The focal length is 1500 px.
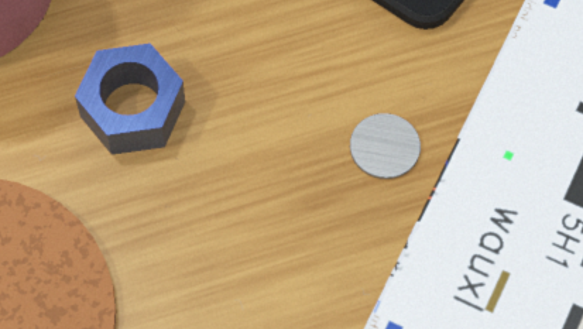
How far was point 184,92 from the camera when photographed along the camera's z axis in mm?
514

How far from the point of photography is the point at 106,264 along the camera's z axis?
1.619ft

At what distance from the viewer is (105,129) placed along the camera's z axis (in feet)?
1.635

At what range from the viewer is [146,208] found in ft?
1.659

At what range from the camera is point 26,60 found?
527mm
